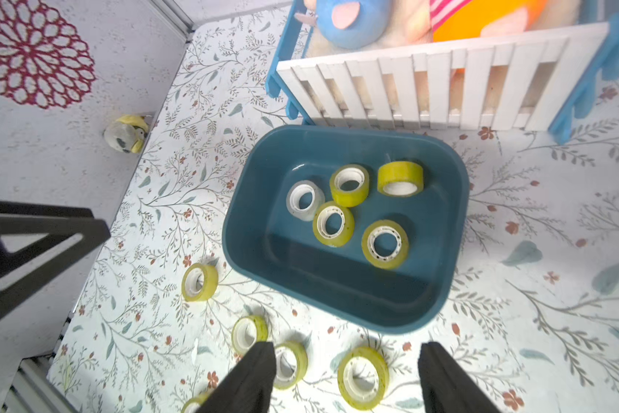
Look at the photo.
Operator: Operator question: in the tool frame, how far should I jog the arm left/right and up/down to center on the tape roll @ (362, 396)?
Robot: Aligning the claw with the tape roll @ (362, 396) in gripper coordinates takes 1.5 centimetres to the right and 16.1 centimetres down.
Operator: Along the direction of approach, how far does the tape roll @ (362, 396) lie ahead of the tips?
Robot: Something like 7.7 centimetres.
